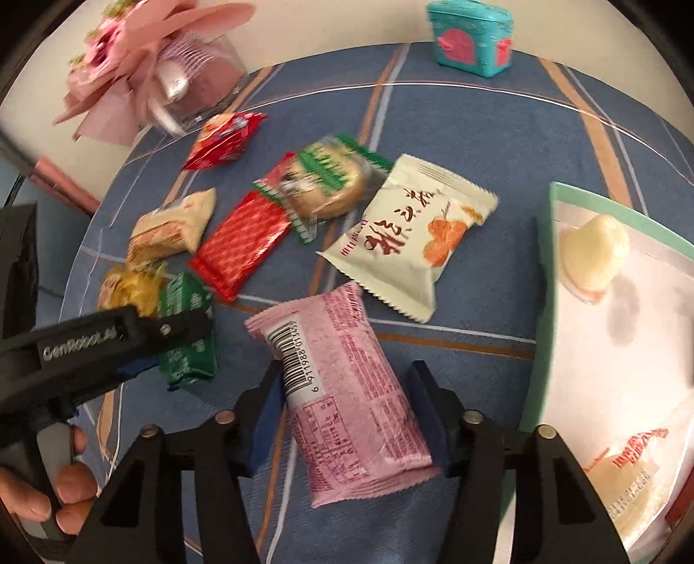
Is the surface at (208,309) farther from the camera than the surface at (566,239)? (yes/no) Yes.
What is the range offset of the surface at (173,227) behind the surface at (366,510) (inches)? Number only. 2.6
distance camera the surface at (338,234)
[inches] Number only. 6.5
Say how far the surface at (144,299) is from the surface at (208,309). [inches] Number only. 2.5
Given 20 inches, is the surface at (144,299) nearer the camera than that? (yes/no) Yes.
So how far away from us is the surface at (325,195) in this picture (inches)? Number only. 5.9
